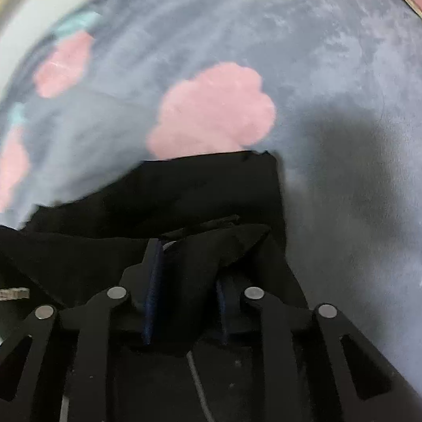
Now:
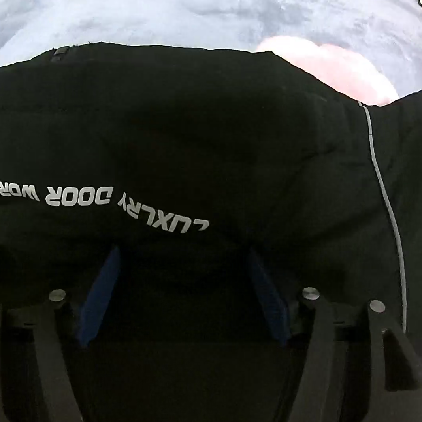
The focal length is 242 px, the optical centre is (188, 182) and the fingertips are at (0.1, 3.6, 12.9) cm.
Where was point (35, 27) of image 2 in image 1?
[57, 143]
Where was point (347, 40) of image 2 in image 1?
[214, 55]
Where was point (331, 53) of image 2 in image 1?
[200, 78]
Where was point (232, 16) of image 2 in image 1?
[143, 91]
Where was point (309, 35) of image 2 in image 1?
[186, 75]
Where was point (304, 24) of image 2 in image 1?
[183, 67]
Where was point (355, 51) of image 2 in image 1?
[221, 61]
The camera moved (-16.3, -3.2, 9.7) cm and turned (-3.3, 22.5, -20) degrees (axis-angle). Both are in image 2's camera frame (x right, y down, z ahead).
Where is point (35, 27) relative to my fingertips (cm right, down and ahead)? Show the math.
Same point in image 1: (57, 143)
Lens distortion: too large to triangulate
Estimated depth ≈ 17.3 cm
Right of the camera ≈ -15.8 cm
Down from the camera ≈ -16.1 cm
Offset = (right, down, depth) - fingertips = (-15.8, -16.1, 17.3) - (0.1, 3.6, 12.9) = (-15.9, -19.7, 4.4) cm
If I closed now, would that point be between the fingertips? no
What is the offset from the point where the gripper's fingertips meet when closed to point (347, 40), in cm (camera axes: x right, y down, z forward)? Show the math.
Same point in image 1: (214, 55)
Lens distortion: too large to triangulate
Estimated depth ≈ 15.7 cm
Right of the camera ≈ 14.7 cm
Down from the camera ≈ -13.2 cm
Offset = (right, down, depth) - fingertips = (14.7, -13.2, 15.7) - (0.1, 3.6, 12.9) = (14.6, -16.8, 2.8) cm
If I closed now, would that point be between the fingertips? no
